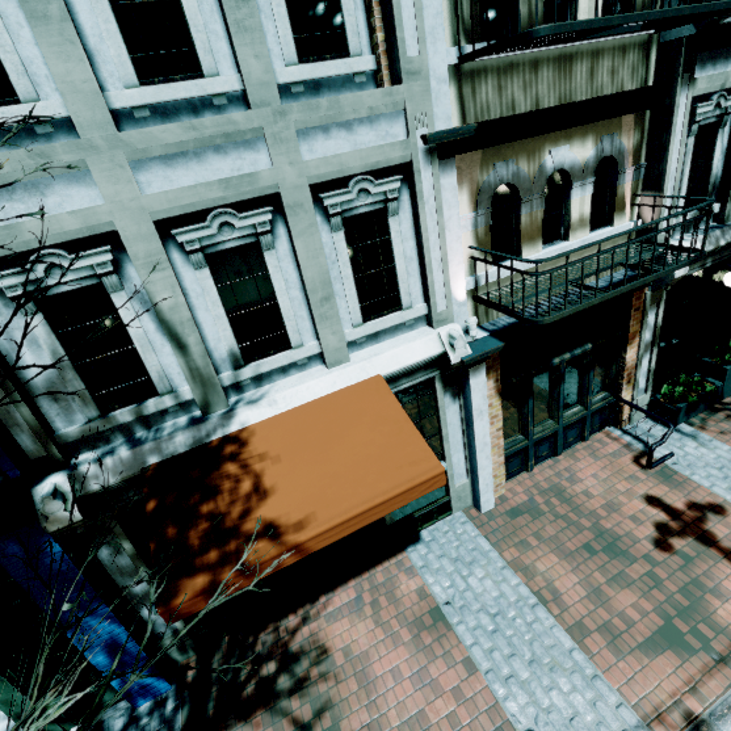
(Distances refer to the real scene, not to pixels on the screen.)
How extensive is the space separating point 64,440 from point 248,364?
2074 millimetres

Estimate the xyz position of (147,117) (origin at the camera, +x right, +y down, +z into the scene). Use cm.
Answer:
(-216, -247, 416)

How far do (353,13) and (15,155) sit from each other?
3595mm

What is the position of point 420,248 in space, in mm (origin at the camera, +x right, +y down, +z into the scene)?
(732, -1542, 5441)

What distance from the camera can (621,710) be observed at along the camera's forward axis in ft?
16.2

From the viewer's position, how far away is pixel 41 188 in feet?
12.2

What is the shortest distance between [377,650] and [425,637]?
0.71 meters

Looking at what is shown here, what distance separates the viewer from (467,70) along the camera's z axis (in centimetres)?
491

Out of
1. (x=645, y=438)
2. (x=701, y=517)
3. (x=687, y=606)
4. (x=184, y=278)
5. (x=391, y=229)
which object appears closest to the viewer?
(x=184, y=278)

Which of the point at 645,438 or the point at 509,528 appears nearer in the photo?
the point at 509,528

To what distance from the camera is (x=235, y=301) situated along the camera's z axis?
16.1ft

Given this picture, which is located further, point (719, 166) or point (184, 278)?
point (719, 166)

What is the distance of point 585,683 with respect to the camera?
5.23 meters

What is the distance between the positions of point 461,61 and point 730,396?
905 centimetres

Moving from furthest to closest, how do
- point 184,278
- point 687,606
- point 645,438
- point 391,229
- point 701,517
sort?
point 645,438, point 701,517, point 687,606, point 391,229, point 184,278

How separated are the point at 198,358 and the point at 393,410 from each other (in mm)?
2347

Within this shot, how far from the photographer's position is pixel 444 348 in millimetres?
5842

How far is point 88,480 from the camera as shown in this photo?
4.68m

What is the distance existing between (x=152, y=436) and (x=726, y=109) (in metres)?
9.77

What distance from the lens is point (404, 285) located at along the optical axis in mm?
5652

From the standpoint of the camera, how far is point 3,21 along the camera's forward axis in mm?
3518

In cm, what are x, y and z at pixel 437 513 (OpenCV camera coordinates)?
(132, 266, 764)

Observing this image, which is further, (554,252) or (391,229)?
(554,252)
